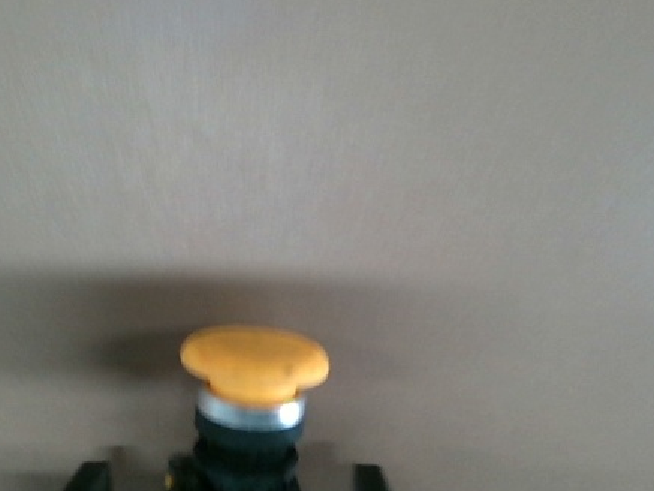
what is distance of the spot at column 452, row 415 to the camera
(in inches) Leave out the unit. 7.1
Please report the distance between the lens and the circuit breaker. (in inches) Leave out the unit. no circuit breaker visible
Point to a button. column 244, row 475
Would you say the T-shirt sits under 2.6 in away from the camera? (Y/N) not in this picture
